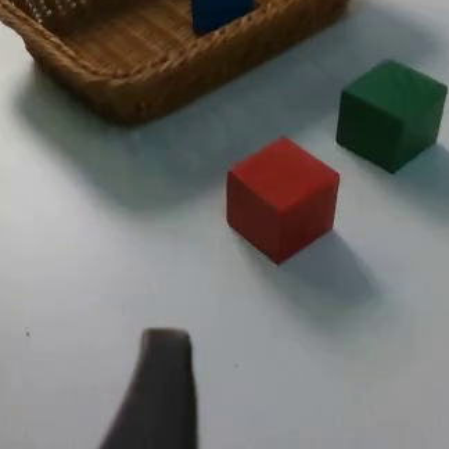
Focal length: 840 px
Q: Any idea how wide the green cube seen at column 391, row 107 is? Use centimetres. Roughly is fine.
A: 7 centimeters
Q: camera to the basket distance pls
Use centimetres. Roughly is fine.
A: 75 centimeters
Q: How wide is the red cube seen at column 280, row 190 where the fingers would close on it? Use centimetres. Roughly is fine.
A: 7 centimeters
